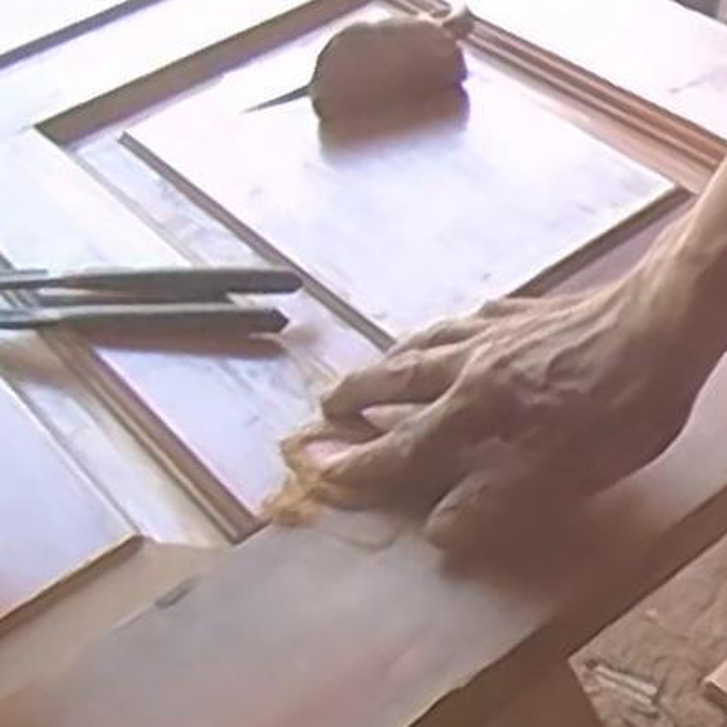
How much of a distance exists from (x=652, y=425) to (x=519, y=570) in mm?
77

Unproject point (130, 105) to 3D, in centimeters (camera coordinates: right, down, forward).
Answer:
(-15.1, -16.9, 86.3)

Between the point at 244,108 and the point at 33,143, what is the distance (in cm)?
13.2

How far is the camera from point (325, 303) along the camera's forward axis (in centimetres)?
67.5

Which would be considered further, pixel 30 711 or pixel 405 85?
pixel 405 85

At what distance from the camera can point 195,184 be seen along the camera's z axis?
78.7cm

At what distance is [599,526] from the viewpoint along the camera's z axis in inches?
20.14

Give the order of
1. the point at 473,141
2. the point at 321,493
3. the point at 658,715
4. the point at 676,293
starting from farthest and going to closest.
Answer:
the point at 658,715
the point at 473,141
the point at 321,493
the point at 676,293

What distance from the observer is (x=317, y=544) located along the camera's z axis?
1.801 ft

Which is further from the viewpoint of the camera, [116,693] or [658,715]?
[658,715]

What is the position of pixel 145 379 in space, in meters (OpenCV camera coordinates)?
(-0.106, 0.008, 0.646)

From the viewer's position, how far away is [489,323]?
0.55m

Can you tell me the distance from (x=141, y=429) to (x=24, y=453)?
6.1cm

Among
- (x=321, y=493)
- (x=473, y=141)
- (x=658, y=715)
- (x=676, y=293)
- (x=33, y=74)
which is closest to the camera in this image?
(x=676, y=293)

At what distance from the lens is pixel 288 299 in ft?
2.18

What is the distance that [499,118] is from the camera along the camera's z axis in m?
0.79

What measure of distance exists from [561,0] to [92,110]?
37.1 centimetres

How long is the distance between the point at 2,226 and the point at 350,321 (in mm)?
237

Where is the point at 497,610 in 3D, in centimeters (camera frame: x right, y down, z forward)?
(5.2, 9.6, 50.4)

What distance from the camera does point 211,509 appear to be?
58.1 centimetres

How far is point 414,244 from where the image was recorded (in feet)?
2.30

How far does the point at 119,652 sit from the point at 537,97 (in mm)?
438

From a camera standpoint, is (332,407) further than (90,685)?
Yes
